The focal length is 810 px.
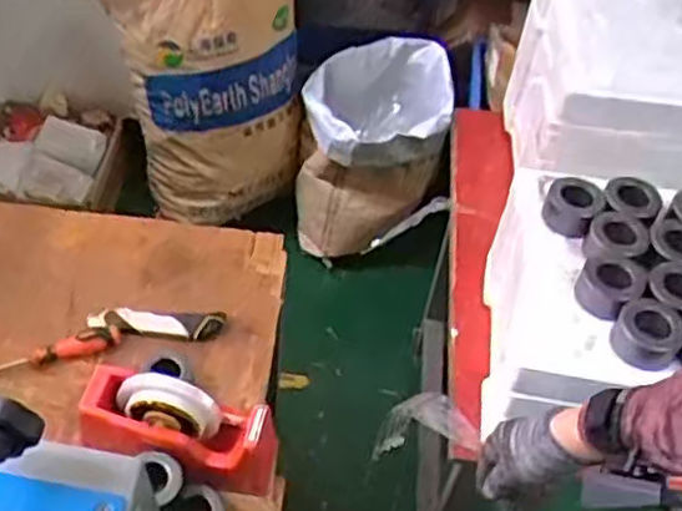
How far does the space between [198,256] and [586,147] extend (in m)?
0.489

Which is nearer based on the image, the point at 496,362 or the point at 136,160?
the point at 496,362

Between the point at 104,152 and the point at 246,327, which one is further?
the point at 104,152

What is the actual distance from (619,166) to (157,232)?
1.907 ft

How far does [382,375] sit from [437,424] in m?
0.780

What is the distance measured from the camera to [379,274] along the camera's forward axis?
5.730 ft

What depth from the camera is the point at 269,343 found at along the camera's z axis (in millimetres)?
1021

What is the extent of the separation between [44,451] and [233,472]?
223 mm

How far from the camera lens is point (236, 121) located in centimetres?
167.6

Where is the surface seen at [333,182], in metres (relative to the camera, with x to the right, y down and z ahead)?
(-0.016, -0.156, 1.748)

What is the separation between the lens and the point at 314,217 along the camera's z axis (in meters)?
1.852

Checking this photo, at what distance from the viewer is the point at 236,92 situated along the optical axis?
161.9 cm

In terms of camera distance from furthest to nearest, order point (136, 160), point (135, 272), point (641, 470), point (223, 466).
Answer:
point (136, 160) > point (135, 272) > point (223, 466) > point (641, 470)

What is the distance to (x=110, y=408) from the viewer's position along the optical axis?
83.3 centimetres

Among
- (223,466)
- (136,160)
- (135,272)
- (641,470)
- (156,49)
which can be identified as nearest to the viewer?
(641,470)

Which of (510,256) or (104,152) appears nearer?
(510,256)

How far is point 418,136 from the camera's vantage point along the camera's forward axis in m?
1.640

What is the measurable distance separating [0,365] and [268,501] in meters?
0.340

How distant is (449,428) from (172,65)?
0.986 m

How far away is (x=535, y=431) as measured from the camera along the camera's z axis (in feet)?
2.262

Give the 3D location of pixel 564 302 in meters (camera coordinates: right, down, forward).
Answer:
(0.226, 0.047, 0.835)

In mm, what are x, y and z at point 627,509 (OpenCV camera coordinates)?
(214, 189, 615)

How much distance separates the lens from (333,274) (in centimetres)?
180.1
